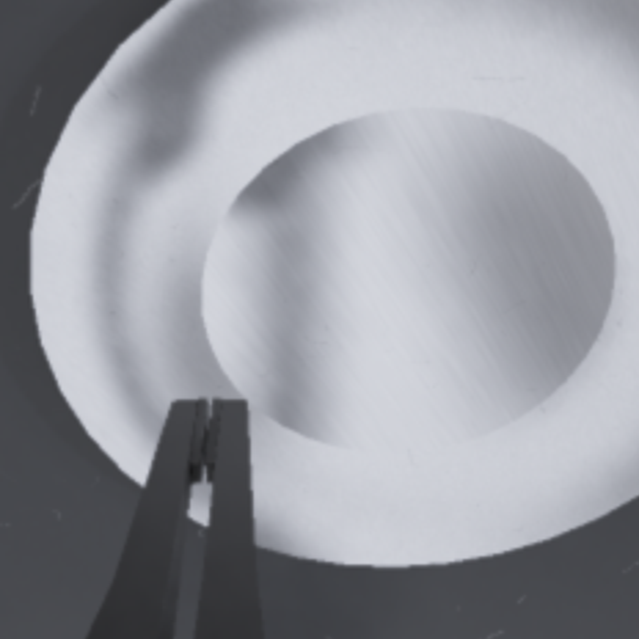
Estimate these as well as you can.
Pixel (12, 472) or the plate near (431, 227), which one's closer?
Answer:
the plate near (431, 227)
How far are pixel (12, 472) and the plate near (431, 227) from each other? [cm] Round it.
Answer:
19 cm
does pixel (15, 590) sit further than 50 cm away from the lens
Answer:
no
